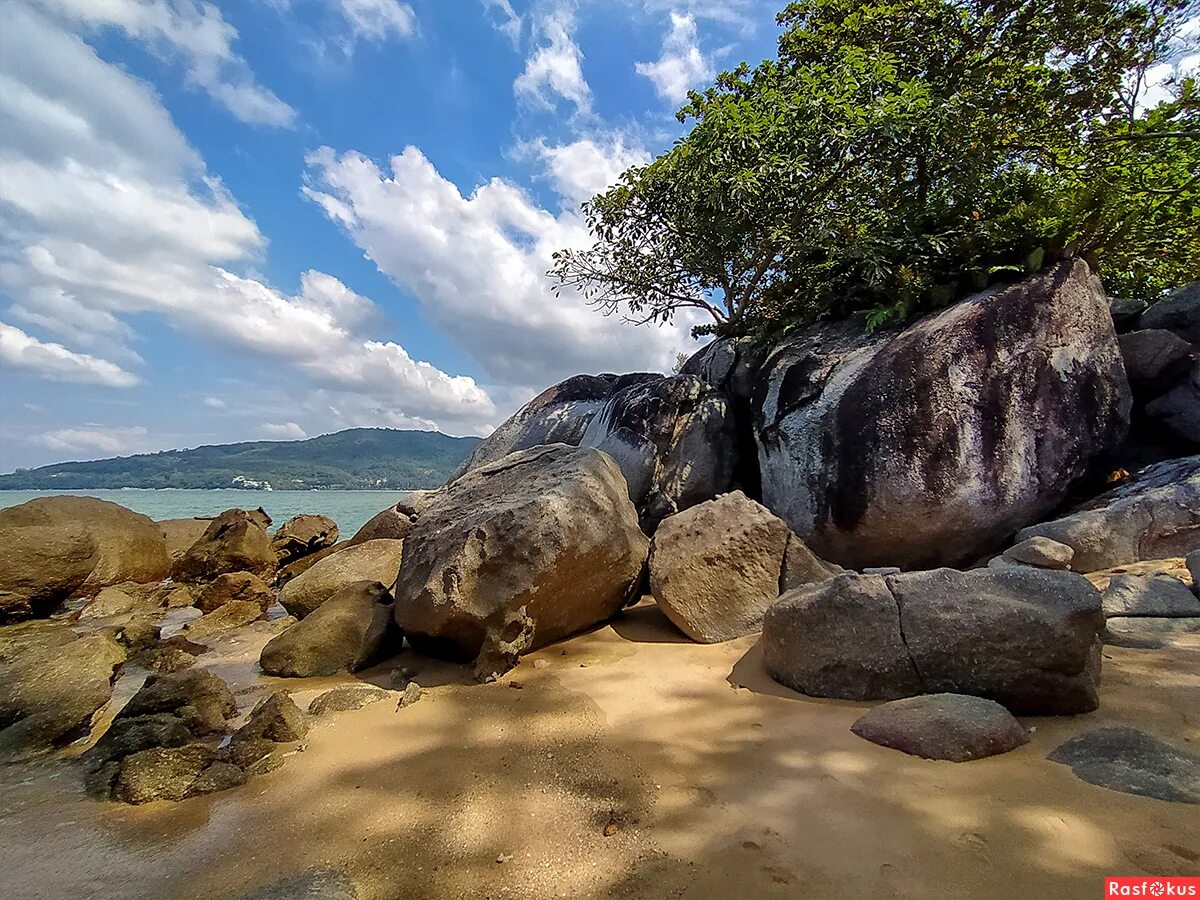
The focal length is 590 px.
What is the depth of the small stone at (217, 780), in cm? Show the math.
Edges: (188, 792), (246, 778)
Real span: about 34.9 cm
Span in pixels = sqrt((246 - 188)^2 + (792 - 778)^2) = 60 px
Depth = focal length * real span / span in pixels = 590 * 34.9 / 60 = 343.2 cm
